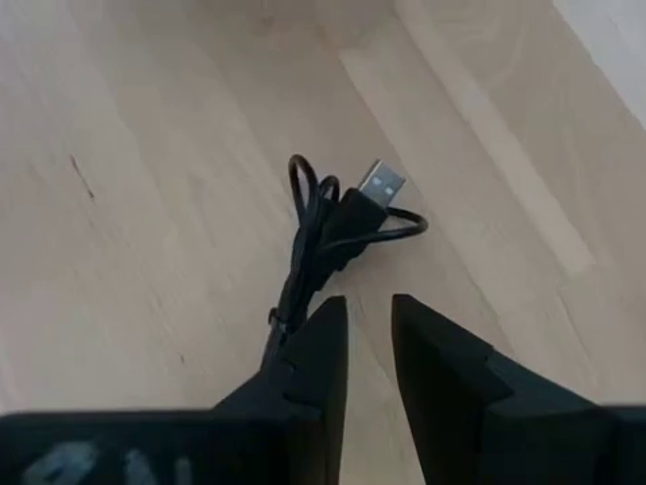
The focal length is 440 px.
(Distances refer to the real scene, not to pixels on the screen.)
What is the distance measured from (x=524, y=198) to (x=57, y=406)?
8.41 inches

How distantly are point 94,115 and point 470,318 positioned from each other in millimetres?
191

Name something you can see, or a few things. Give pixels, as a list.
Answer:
- bundled black cable [330,240]

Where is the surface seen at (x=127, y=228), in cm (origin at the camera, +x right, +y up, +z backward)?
(-8.6, 0.6, -19.2)

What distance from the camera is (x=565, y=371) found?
0.17 m

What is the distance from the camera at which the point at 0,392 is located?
0.601 feet

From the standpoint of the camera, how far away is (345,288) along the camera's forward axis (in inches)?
7.10

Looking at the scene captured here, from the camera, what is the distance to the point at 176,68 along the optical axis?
0.20 meters

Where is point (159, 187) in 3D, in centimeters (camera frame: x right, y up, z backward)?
(-7.3, 2.4, -19.4)

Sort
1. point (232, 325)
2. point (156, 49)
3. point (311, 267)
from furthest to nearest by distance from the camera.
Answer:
point (156, 49)
point (232, 325)
point (311, 267)

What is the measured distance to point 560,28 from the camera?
194 millimetres

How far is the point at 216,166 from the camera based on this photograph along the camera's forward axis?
7.64 inches

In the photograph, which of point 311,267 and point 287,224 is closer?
point 311,267

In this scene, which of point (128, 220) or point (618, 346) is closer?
point (618, 346)

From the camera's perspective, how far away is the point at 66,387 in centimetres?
18.2

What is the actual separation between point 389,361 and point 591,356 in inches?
3.12

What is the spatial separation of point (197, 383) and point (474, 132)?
0.519 feet

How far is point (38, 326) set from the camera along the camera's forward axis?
18.7 centimetres
